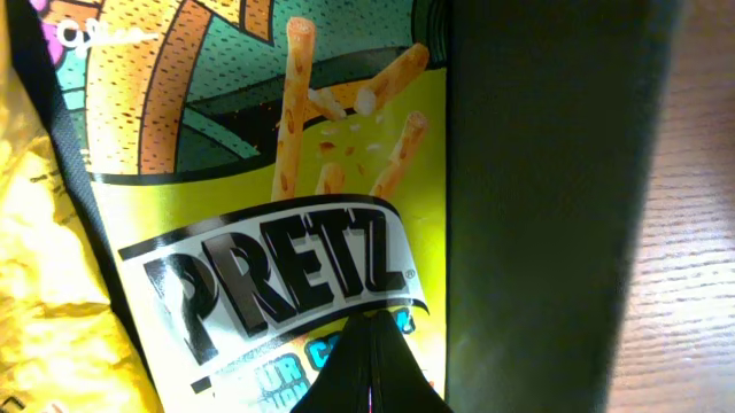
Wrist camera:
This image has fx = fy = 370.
What's the camera depth reading for pixel (94, 283)?
A. 98 mm
B. 213 mm

A.

how far pixel (94, 283) from pixel (144, 172)
A. 39 mm
B. 25 mm

A.

how far pixel (430, 111) from pixel (716, 39)
A. 106 mm
B. 152 mm

A.

Does the gap between the lens and pixel (206, 223) exceed 40 mm?
A. No
B. Yes

B.

How far into the scene is pixel (245, 126), counting from the camera?
A. 85 mm
B. 134 mm

A.

How far into the scene is pixel (144, 172), counting from the camera?
A. 83 mm
B. 43 mm
C. 160 mm

A.

